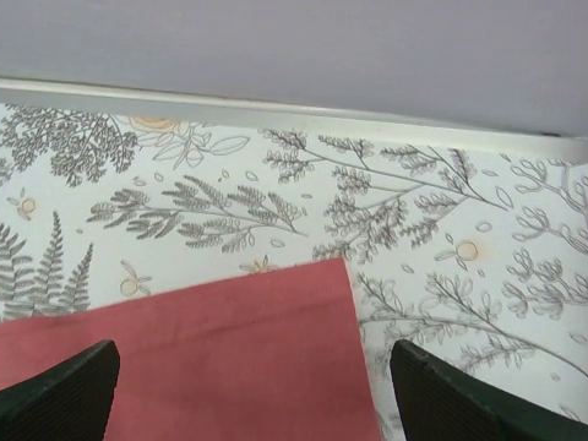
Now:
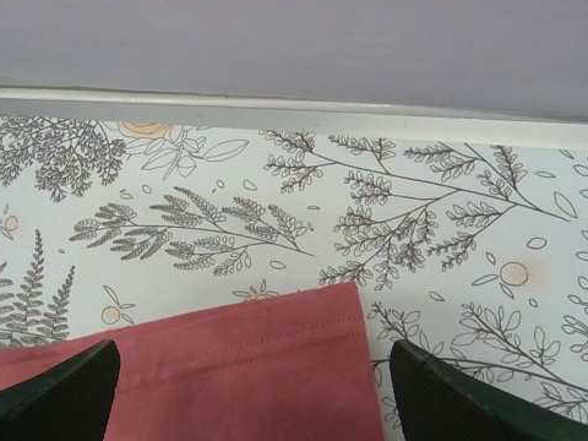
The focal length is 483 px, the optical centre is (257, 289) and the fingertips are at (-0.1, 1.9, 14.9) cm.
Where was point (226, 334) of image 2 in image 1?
[234, 301]
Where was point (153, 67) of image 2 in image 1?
[164, 70]
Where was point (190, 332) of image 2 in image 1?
[203, 300]
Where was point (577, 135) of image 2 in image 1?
[512, 142]
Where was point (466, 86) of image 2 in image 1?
[429, 100]
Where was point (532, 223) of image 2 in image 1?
[480, 211]
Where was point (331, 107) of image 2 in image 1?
[319, 112]
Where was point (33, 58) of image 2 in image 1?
[48, 55]
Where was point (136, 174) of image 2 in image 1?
[148, 164]
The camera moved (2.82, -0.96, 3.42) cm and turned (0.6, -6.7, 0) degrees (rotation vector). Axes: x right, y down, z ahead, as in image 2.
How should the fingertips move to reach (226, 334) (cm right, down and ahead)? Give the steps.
Same point in image 1: (234, 301)
Lens distortion: small
Corrected for the turn = (234, 301) rotated by (-0.6, 6.7, 0) degrees = (291, 306)
Disparity in x = 291 − 226 = 65 px
Pixels from centre = 291 − 257 = 34 px
Depth = (focal length × move right − pixels from centre × move ahead) ÷ disparity = (483 × 2.82 − 34 × 3.42) ÷ 65 = (1362.06 − 116.28) ÷ 65 = 1245.78 ÷ 65 = 19.2 cm
Right of the camera = (x − centre x) × depth ÷ focal length = (226 − 257) × 19.2 ÷ 483 = -1.2 cm
Down from the camera = (y − centre y) × depth ÷ focal length = (334 − 289) × 19.2 ÷ 483 = 1.8 cm
From the fingertips = (right, down, depth) − fingertips = (-1.2, 1.8, 19.2) − (-0.1, 1.9, 14.9) = (-1.1, -0.1, 4.3) cm
Between the fingers? no
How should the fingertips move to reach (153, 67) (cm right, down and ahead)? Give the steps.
Same point in image 1: (164, 70)
Lens distortion: small
Corrected for the turn = (164, 70) rotated by (-0.6, 6.7, 0) degrees = (222, 79)
Disparity in x = 222 − 153 = 69 px
Pixels from centre = 222 − 257 = -35 px
Depth = (focal length × move right − pixels from centre × move ahead) ÷ disparity = (483 × 2.82 − (-35) × 3.42) ÷ 69 = (1362.06 − (-119.7)) ÷ 69 = 1481.76 ÷ 69 = 21.5 cm
Right of the camera = (x − centre x) × depth ÷ focal length = (153 − 257) × 21.5 ÷ 483 = -4.6 cm
Down from the camera = (y − centre y) × depth ÷ focal length = (67 − 289) × 21.5 ÷ 483 = -9.9 cm
From the fingertips = (right, down, depth) − fingertips = (-4.6, -9.9, 21.5) − (-0.1, 1.9, 14.9) = (-4.5, -11.8, 6.6) cm
Between the fingers? no
